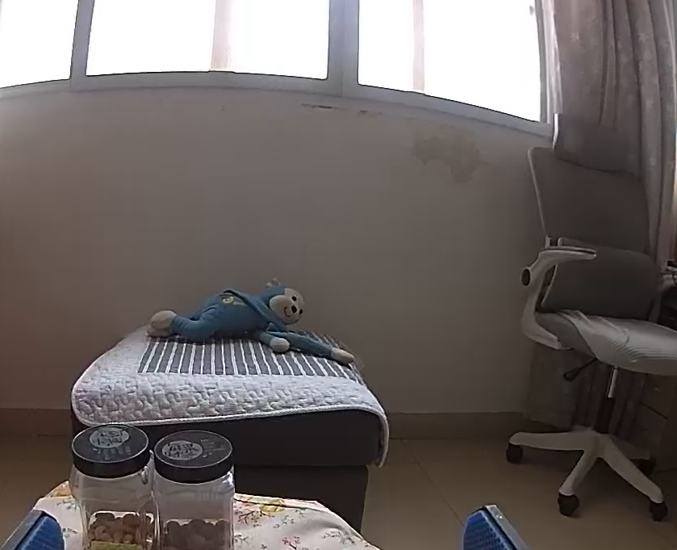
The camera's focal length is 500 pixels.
The depth of the spot at (48, 353) is 1.28 m.
Of the spot at (8, 216) and the spot at (453, 244), the one with the larger depth is the spot at (453, 244).
By my estimate, the spot at (162, 145) is 1.31 m from the camera.
The spot at (133, 169) has a depth from the camera of 1.29 m.
The camera sees the spot at (104, 165) at a depth of 1.27 m.
The camera is separated from the spot at (622, 297) by 1.41 m.
